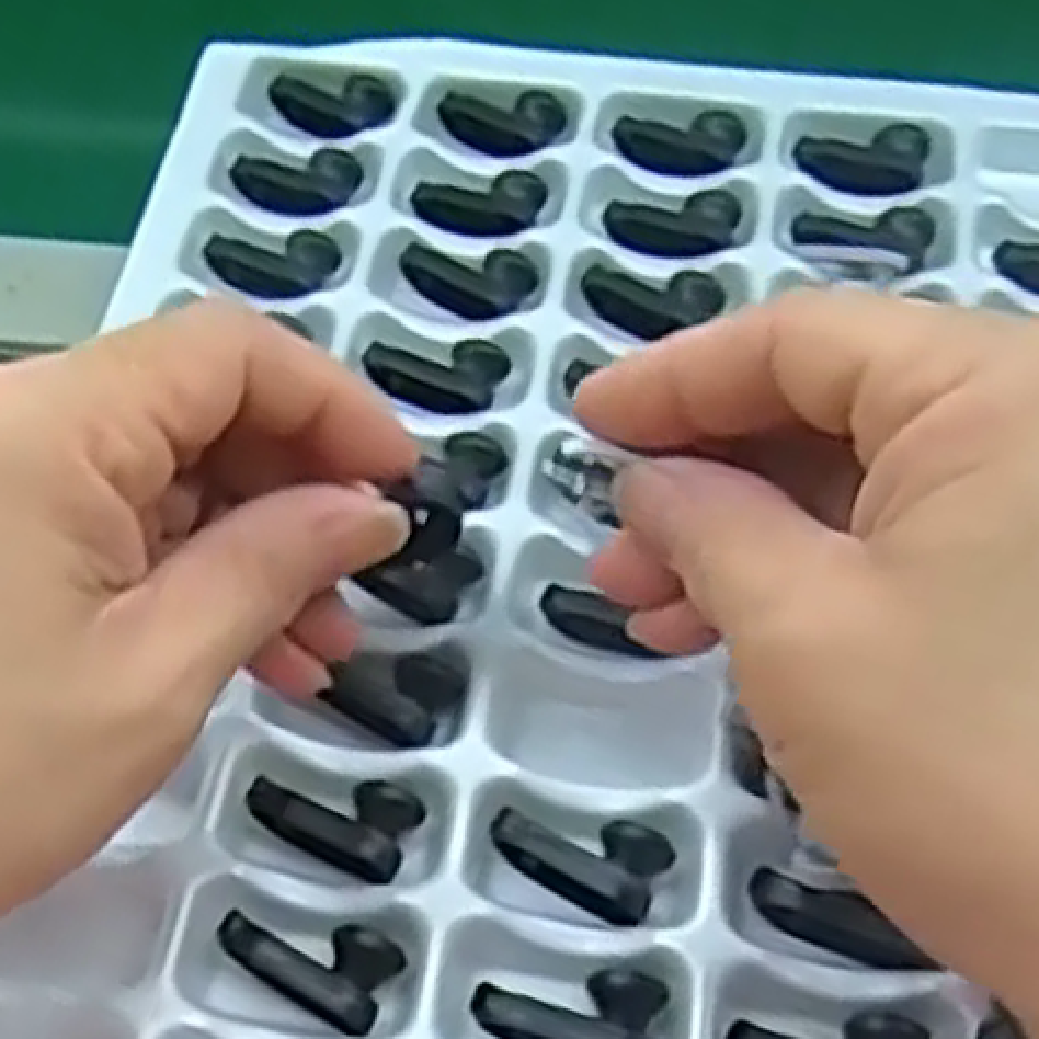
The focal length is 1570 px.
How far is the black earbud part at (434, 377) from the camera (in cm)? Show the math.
Endpoints: (365, 371), (510, 368)
Real size ≈ 3.7 cm
Size in the image = sqrt((510 - 365)^2 + (371 - 368)^2) = 145 px
Distance = focal length * real size / size in the image = 1570 * 3.7 / 145 = 40.1 cm
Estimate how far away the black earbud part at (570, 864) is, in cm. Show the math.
Endpoints: (493, 821), (651, 898)
Real size ≈ 3.6 cm
Size in the image = sqrt((651 - 493)^2 + (898 - 821)^2) = 176 px
Distance = focal length * real size / size in the image = 1570 * 3.6 / 176 = 32.1 cm
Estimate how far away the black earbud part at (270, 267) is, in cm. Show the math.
Endpoints: (210, 268), (342, 260)
Real size ≈ 3.6 cm
Size in the image = sqrt((342 - 210)^2 + (268 - 260)^2) = 132 px
Distance = focal length * real size / size in the image = 1570 * 3.6 / 132 = 42.8 cm
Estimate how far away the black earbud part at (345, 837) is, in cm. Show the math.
Endpoints: (249, 788), (401, 863)
Real size ≈ 3.5 cm
Size in the image = sqrt((401 - 249)^2 + (863 - 788)^2) = 169 px
Distance = focal length * real size / size in the image = 1570 * 3.5 / 169 = 32.5 cm
